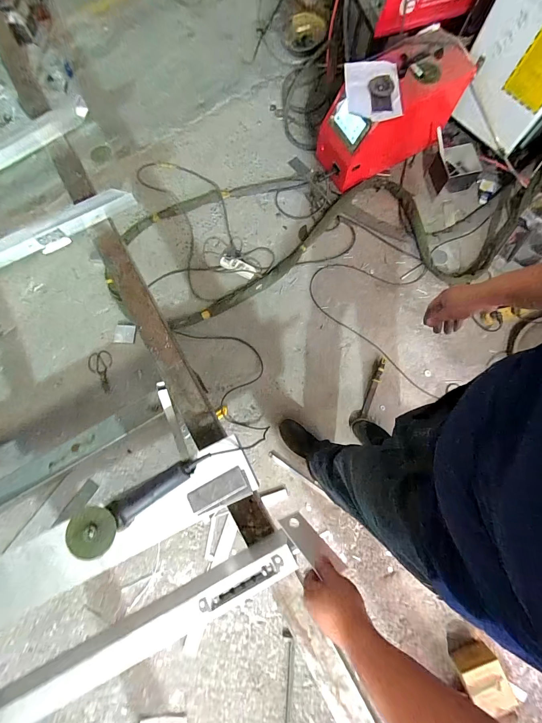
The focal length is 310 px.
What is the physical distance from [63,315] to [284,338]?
1038 mm

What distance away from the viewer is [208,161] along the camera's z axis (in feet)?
5.45

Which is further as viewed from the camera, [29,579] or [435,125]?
[435,125]

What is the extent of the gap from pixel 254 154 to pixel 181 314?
1018mm

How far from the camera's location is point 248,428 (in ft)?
4.35

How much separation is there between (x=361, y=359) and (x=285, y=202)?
0.92 metres

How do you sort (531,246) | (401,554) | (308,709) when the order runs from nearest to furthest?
1. (401,554)
2. (308,709)
3. (531,246)

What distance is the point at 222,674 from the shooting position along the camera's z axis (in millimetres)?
1145

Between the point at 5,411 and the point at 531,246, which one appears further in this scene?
the point at 531,246

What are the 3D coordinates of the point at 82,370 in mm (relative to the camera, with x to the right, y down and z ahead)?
(-850, 41, 1404)

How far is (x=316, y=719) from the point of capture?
1102 mm

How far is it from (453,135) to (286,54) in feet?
3.80

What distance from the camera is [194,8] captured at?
1650 mm

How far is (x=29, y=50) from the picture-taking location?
1.61 m

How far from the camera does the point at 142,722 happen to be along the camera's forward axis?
112.1 centimetres

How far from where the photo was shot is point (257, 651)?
45.66 inches

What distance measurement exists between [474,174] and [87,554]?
2.28 meters

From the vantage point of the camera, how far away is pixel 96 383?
1.42 metres

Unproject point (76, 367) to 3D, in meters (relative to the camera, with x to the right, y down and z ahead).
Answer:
(-0.878, 0.028, 1.405)

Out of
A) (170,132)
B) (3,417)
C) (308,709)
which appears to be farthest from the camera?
(170,132)

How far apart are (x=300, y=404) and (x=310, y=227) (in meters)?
0.92

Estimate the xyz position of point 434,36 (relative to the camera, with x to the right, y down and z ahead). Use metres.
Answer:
(0.781, -1.556, 1.493)
